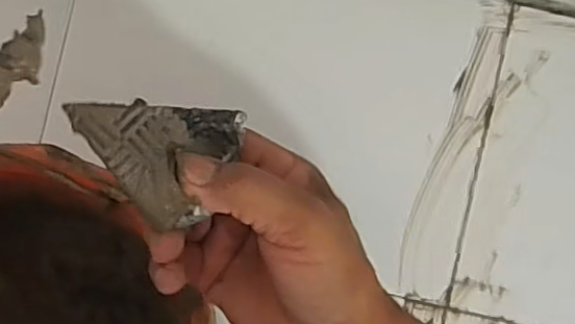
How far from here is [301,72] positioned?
2.044ft

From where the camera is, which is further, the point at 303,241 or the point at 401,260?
the point at 401,260

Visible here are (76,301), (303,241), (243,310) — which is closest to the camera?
(303,241)

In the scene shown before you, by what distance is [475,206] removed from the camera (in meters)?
0.611

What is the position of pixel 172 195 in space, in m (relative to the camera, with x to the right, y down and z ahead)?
(-0.051, 0.015, 0.277)

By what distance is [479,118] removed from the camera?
61.6cm

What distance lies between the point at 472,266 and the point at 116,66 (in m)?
0.383

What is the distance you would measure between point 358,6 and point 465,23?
3.96 inches

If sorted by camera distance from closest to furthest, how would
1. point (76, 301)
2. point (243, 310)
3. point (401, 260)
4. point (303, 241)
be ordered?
point (303, 241)
point (243, 310)
point (76, 301)
point (401, 260)

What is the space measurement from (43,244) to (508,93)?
17.71 inches

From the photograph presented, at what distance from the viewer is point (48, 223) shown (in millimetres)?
525

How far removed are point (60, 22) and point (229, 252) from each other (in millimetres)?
357

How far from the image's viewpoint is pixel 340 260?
0.278 m

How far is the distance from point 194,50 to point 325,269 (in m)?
0.384

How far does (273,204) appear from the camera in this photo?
26.8 cm

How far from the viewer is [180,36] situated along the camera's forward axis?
1.989 feet

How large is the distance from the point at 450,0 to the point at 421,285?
0.895 feet

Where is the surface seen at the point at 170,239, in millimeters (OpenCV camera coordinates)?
(-54, 35, 282)

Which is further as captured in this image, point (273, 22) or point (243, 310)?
point (273, 22)

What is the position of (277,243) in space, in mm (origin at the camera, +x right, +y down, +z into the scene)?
(-4, 35, 269)

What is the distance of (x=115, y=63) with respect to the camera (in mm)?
583

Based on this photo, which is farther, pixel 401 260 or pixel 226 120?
pixel 401 260

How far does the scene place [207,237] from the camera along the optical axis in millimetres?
316
